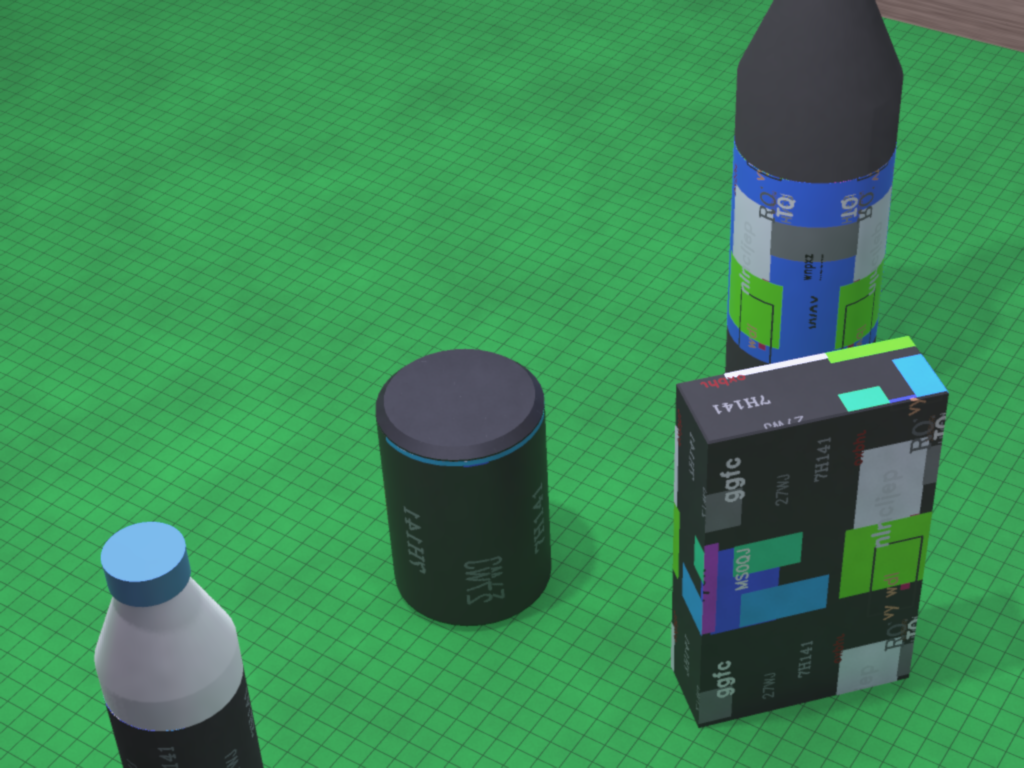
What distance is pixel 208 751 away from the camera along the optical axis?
69.7 cm

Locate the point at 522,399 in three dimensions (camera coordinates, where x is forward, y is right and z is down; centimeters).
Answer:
(80.3, 0.5, 0.7)

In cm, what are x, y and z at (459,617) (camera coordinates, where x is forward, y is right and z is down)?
(84.3, -2.4, 10.6)

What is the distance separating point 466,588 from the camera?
32.68 inches

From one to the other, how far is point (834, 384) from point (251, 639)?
0.302m

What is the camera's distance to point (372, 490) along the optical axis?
925 mm

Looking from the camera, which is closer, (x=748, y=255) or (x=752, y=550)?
(x=752, y=550)

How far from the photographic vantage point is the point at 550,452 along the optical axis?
94.1 cm

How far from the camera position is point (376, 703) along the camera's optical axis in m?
0.818

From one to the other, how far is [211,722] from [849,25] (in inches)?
15.96

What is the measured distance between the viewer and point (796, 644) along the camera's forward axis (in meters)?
0.781

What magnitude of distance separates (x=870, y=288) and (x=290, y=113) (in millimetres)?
457

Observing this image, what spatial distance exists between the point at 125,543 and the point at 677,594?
24.4 cm

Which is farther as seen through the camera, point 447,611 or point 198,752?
point 447,611

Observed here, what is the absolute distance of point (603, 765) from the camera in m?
0.787

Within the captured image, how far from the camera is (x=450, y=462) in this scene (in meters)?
0.782

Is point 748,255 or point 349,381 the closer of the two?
point 748,255
